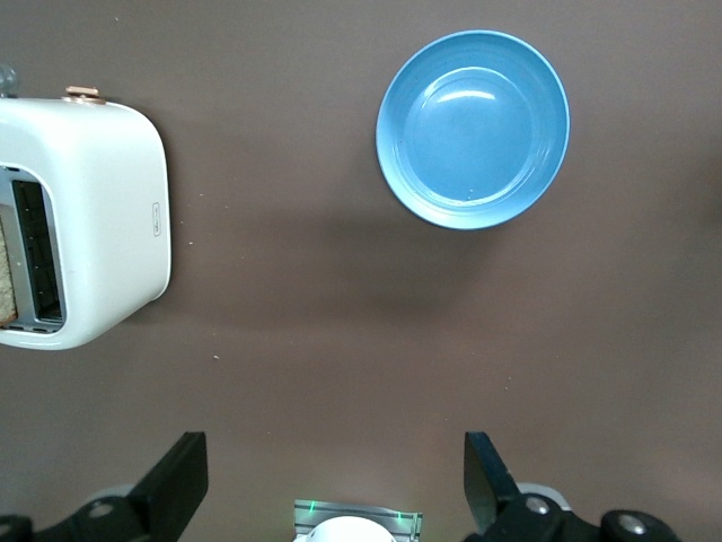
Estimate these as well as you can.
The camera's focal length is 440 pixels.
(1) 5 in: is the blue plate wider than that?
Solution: Yes
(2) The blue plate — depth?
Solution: Roughly 18.5 in
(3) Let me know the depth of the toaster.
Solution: Roughly 14.4 in
